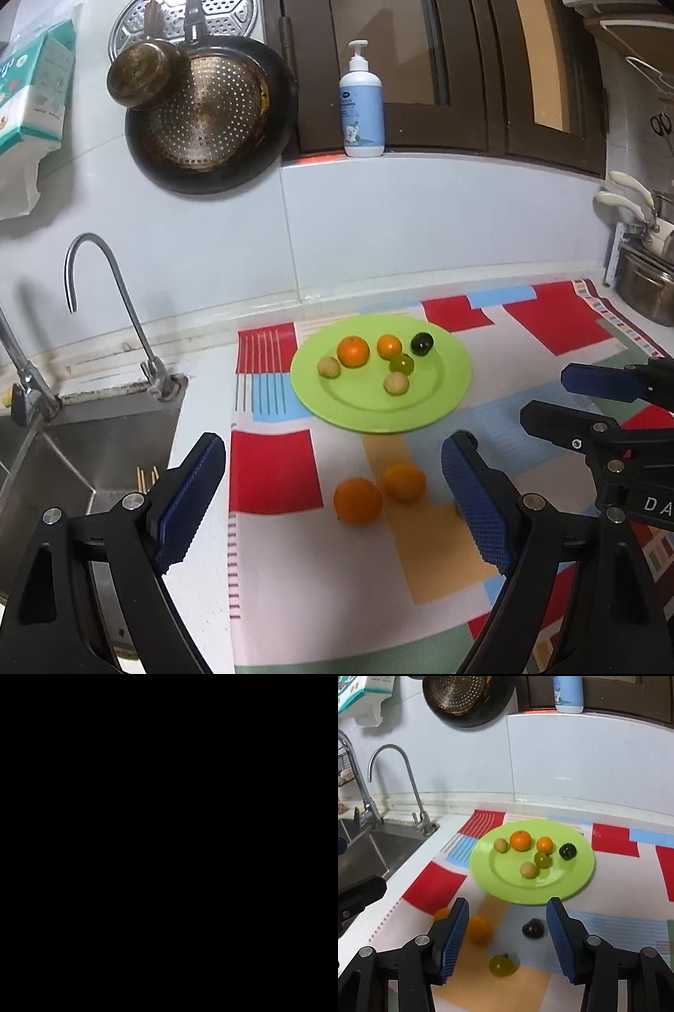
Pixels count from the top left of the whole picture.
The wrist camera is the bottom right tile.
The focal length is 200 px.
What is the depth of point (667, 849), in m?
0.328
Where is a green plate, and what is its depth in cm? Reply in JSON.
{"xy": [582, 871], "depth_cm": 29.9}
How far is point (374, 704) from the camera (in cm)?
32.9
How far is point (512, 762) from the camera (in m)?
0.407
